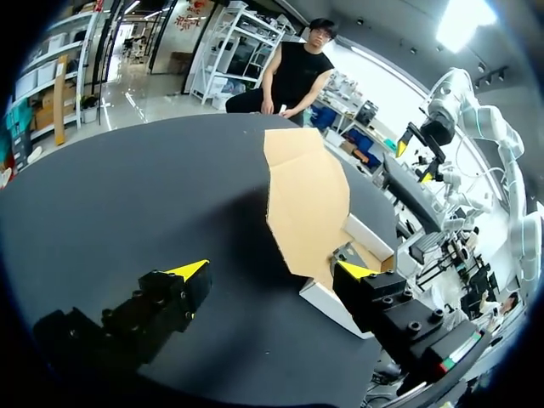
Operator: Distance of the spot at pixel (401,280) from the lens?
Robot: 6.1 cm.
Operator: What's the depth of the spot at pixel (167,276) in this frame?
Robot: 7.0 cm.
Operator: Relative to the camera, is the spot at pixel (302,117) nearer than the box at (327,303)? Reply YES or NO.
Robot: NO.
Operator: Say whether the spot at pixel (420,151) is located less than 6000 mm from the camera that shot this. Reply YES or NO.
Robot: YES.
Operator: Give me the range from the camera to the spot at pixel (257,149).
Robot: 44.6 cm.
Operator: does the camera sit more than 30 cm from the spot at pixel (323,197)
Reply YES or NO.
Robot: NO.
